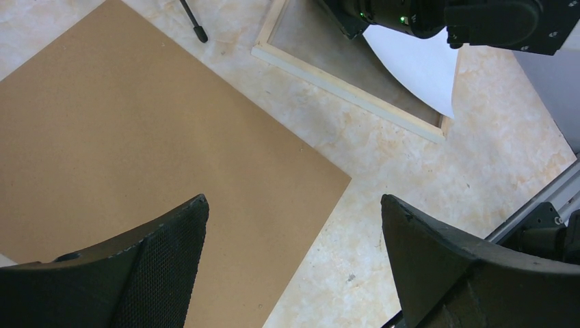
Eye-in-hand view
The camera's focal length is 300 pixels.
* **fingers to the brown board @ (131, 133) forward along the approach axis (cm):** 17.9
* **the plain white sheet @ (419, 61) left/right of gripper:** right
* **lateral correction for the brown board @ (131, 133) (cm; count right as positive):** -20.0
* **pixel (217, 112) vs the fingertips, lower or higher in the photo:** higher
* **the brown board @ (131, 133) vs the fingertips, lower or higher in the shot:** higher
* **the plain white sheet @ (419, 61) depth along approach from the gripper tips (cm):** 36.7
